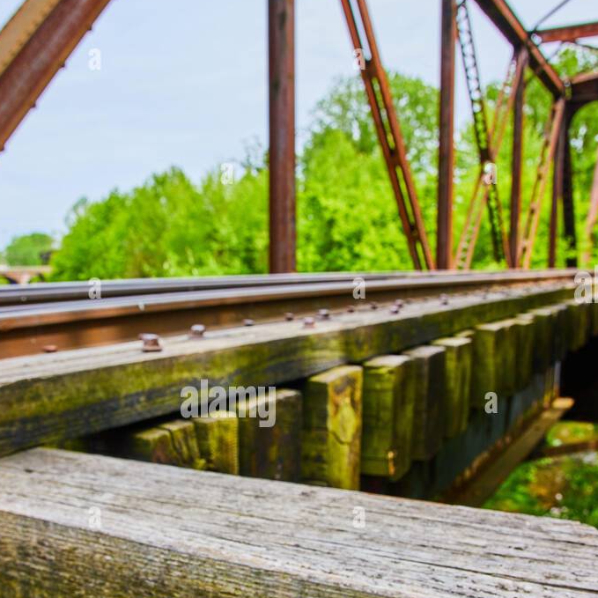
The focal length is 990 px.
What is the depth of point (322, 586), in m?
1.03
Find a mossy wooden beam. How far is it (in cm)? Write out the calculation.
Pixel: (388, 416)
Endpoints: (384, 476), (390, 356)
Size in the image = √((390 - 384)² + (476 - 356)²) = 120 px
Actual size ≈ 25.0 cm
Distance from the camera = focal length · actual size / size in the image = 990 · 25.0 / 120 = 206.2 cm
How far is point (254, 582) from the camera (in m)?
1.06
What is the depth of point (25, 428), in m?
1.48
